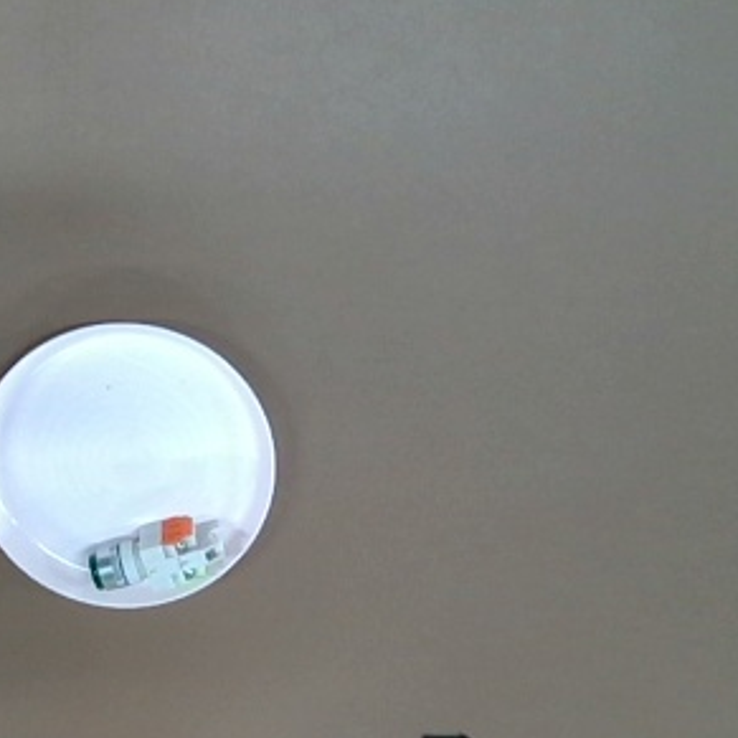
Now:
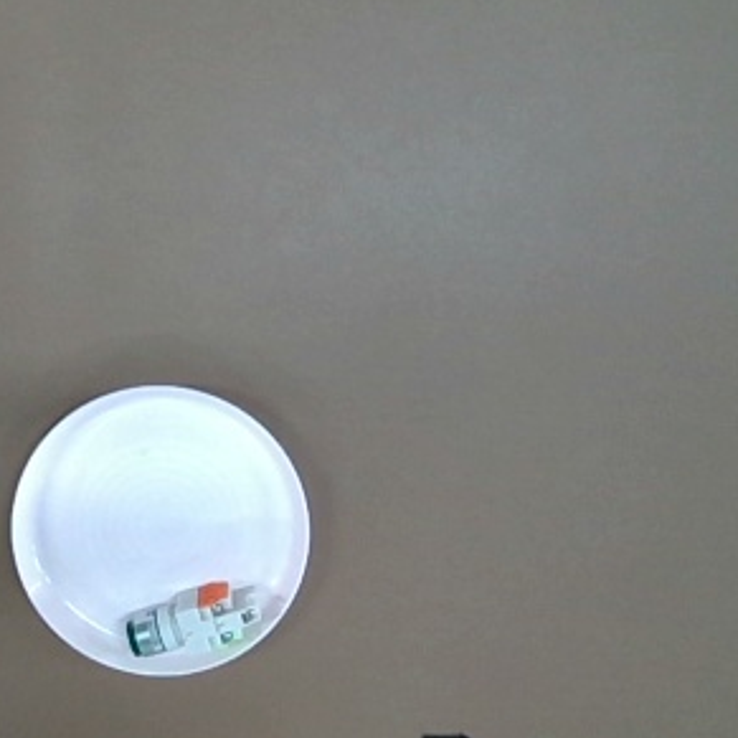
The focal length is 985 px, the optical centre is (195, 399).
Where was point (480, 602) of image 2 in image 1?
[440, 538]
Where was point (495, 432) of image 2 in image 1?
[465, 374]
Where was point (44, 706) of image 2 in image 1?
[5, 634]
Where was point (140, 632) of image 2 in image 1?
[103, 566]
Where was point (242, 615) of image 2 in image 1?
[206, 553]
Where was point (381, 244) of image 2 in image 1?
[360, 179]
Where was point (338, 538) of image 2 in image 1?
[303, 476]
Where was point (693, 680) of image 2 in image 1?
[637, 613]
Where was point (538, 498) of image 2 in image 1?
[503, 439]
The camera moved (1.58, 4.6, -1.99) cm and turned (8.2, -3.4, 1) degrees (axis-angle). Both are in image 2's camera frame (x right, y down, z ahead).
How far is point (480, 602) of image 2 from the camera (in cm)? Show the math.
Same point in image 1: (440, 538)
Lens distortion: small
With the camera's turn undone = (440, 538) rotated by (-8.2, 3.4, -1) degrees = (516, 684)
Disparity in y = 684 - 602 = 82 px
Pixels from centre = 684 - 399 = 285 px
Depth = (focal length × move down - pixels from centre × move ahead) / disparity = (985 × 4.6 - 285 × (-1.99)) / 82 = (4531 - (-567.15)) / 82 = 5098.15 / 82 = 62.2 cm
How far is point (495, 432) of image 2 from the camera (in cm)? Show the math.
Same point in image 1: (465, 374)
Lens distortion: small
With the camera's turn undone = (465, 374) rotated by (-8.2, 3.4, -1) degrees = (532, 511)
Disparity in y = 511 - 432 = 79 px
Pixels from centre = 511 - 399 = 112 px
Depth = (focal length × move down - pixels from centre × move ahead) / disparity = (985 × 4.6 - 112 × (-1.99)) / 79 = (4531 - (-222.88)) / 79 = 4753.88 / 79 = 60.2 cm
